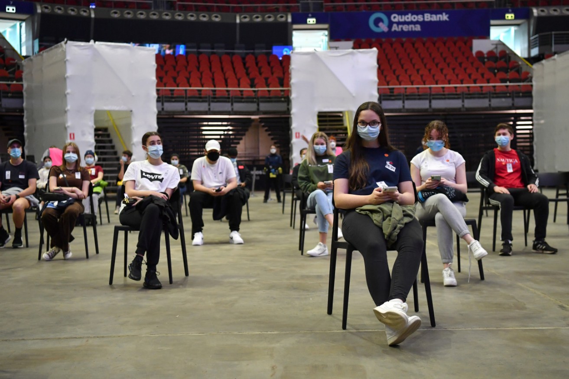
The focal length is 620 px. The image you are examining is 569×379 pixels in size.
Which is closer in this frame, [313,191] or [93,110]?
[313,191]

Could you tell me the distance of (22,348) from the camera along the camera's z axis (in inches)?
116

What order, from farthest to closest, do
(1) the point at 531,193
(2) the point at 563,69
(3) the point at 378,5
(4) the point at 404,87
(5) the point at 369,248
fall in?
(3) the point at 378,5, (4) the point at 404,87, (2) the point at 563,69, (1) the point at 531,193, (5) the point at 369,248

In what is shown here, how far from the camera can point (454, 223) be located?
4410 millimetres

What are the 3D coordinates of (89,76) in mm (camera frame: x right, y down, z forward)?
(-3953, -2292, 12609)

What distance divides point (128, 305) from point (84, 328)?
1.80 ft

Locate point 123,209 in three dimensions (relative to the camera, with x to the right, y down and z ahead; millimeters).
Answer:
(-1206, 148, 4676)

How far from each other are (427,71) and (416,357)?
57.2 ft

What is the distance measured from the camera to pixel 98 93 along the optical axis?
41.7 ft

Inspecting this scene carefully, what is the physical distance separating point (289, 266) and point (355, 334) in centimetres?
220

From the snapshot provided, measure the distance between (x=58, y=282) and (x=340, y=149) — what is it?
8036 mm

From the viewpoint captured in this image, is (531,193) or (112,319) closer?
(112,319)

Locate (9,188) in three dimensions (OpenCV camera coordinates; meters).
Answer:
(-2.97, -0.01, 6.72)

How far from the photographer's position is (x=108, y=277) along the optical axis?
4.84 meters

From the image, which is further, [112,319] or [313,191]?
[313,191]

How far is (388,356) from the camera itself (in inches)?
109

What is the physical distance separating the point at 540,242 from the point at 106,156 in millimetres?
11085

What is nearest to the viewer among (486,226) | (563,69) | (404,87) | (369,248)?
(369,248)

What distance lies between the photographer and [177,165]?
10.6 m

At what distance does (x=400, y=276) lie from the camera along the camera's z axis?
300 cm

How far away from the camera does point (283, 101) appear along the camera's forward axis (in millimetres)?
17422

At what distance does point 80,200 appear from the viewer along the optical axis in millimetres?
5926

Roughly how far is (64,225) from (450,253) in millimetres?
3456
